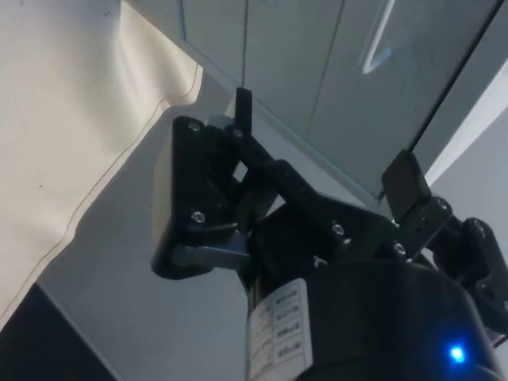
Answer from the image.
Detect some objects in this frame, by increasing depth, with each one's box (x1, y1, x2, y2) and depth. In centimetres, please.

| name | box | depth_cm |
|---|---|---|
| gray cabinet | [307, 0, 498, 196] | 28.2 |
| gray cabinet | [244, 0, 342, 135] | 34.0 |
| gray cabinet | [183, 0, 247, 84] | 39.8 |
| cream fabric cloth | [0, 0, 202, 328] | 51.4 |

